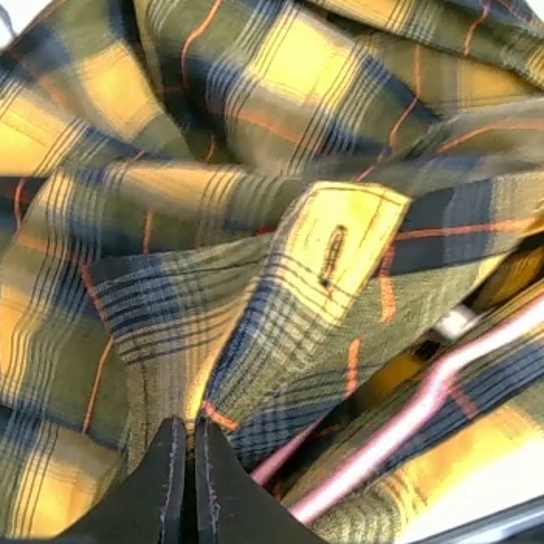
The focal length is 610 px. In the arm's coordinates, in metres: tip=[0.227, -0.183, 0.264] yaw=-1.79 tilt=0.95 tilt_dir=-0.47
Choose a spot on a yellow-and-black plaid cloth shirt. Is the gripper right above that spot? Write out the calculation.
Yellow-and-black plaid cloth shirt: pixel (208, 199)
Where the gripper would land: (91, 409)
Offset right in the picture ≈ 0.029 m
Offset up in the picture ≈ 0.084 m
Picture right, in the arm's axes = (cos(yaw), sin(yaw)) = (cos(-1.79), sin(-1.79)) = (-0.217, -0.976)
Picture up, in the arm's axes = (-sin(yaw), cos(yaw)) = (0.976, -0.217)
Move = offset right × picture right + offset up × picture up = 0.029 × (-0.217, -0.976) + 0.084 × (0.976, -0.217) = (0.076, -0.047) m
Target = tip + move = (0.227, -0.183) + (0.076, -0.047) = (0.303, -0.230) m
Distance to move = √(0.076² + (-0.047)²) = 0.089 m
Lined up (within 0.02 m)? 0.089 ≥ 0.02, so no
